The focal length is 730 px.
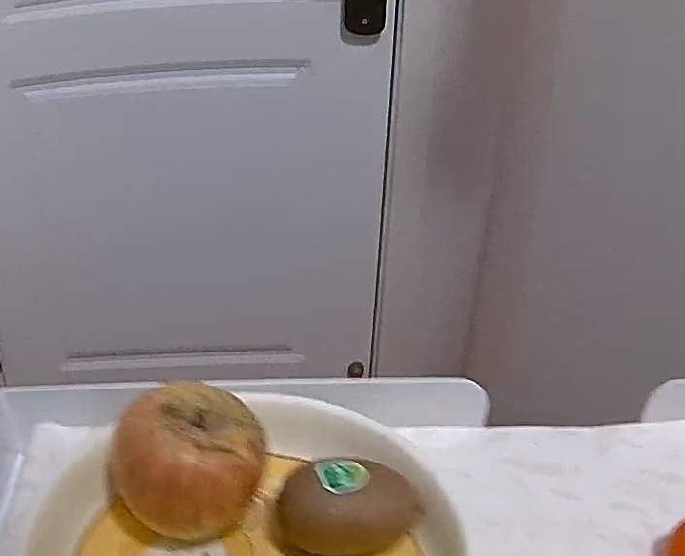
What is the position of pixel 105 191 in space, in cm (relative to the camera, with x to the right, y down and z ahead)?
(-40.8, -16.3, 121.8)

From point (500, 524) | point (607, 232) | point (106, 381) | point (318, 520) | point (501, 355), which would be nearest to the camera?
point (318, 520)

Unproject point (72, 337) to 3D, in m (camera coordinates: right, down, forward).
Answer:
(-0.527, 0.102, 1.351)

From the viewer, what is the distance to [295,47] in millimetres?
1137

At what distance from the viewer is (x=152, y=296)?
1.329 m

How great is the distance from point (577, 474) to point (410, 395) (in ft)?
0.342

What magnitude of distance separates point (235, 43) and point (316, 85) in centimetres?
14.9

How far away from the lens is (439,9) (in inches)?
44.20

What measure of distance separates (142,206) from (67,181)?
142 mm

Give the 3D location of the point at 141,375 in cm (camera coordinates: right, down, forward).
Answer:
(-40.5, 18.8, 141.6)

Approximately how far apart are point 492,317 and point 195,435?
3.452 feet

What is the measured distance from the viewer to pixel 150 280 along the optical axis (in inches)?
51.75

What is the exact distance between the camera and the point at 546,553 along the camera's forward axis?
329mm

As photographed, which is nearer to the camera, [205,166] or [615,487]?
[615,487]

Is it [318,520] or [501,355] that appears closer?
[318,520]

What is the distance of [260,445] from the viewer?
31.3cm

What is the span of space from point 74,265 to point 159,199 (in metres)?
0.210

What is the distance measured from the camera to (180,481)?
28.3 cm

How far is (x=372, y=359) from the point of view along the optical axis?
4.749 feet

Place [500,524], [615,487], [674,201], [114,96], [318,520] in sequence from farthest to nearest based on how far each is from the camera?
[114,96]
[674,201]
[615,487]
[500,524]
[318,520]

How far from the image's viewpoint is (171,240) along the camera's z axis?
1280 mm

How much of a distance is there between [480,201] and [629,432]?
0.926 meters

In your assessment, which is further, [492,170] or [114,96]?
[492,170]
